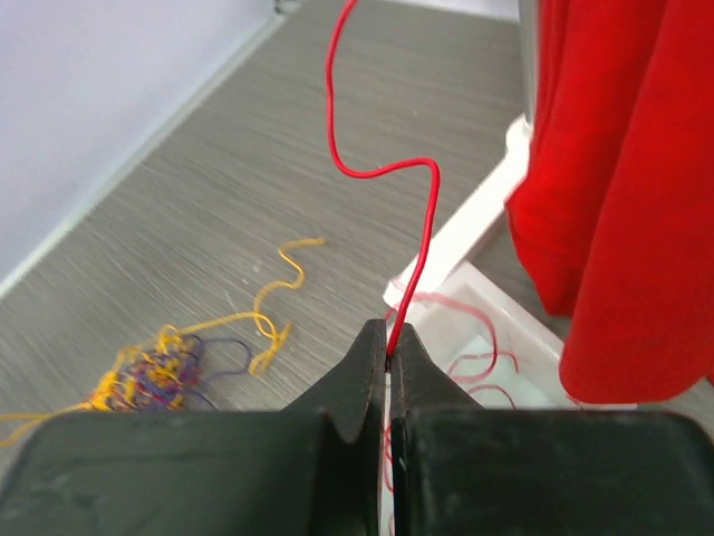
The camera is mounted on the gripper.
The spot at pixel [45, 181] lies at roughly 60.8 cm from the camera.
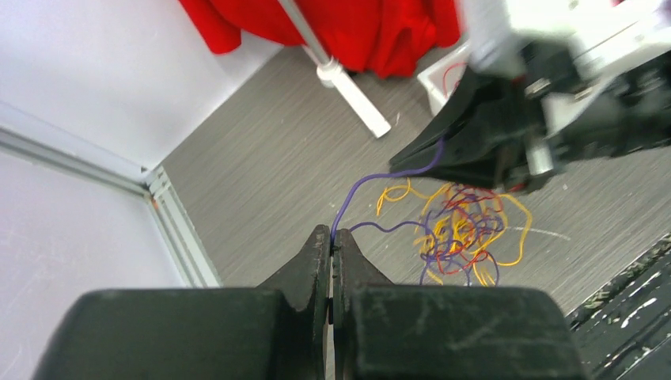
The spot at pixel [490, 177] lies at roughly 23.5 cm from the camera.
